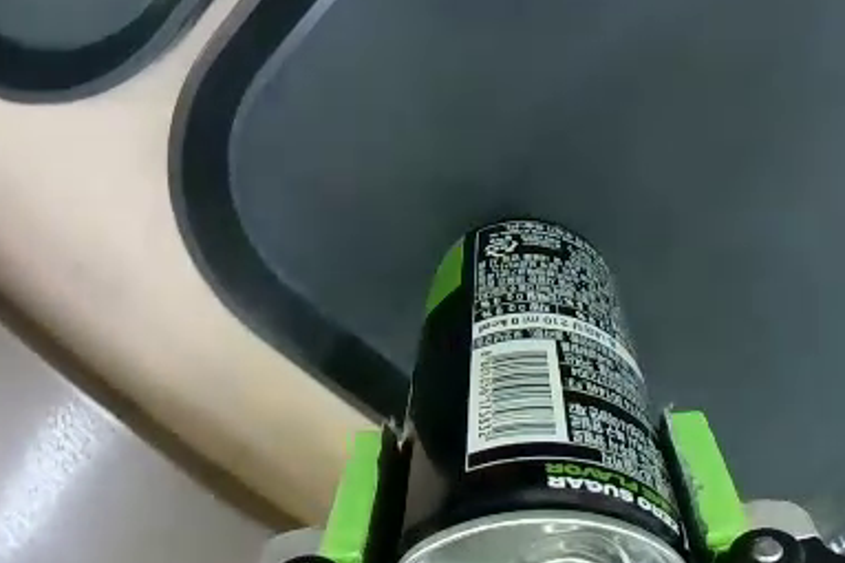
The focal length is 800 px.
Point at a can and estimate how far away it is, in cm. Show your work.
Location: (532, 367)
Edges: (410, 452), (671, 487)
Size in pixels = √((671 − 410)² + (487 − 452)²) = 263 px
True size ≈ 4.2 cm
Distance from the camera = focal length × true size ÷ size in pixels = 800 × 4.2 ÷ 263 = 12.8 cm
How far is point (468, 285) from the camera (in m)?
0.17
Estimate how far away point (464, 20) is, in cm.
20.7
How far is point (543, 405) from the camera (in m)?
0.12
